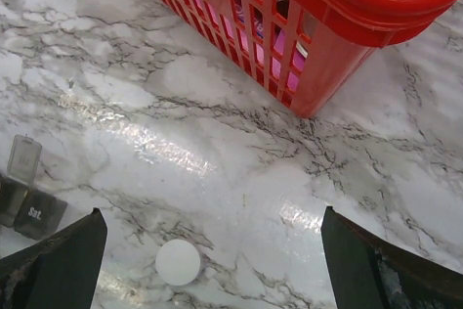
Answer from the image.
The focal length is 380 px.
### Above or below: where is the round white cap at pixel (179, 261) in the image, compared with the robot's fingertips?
Below

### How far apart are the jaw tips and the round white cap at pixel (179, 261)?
About 0.186m

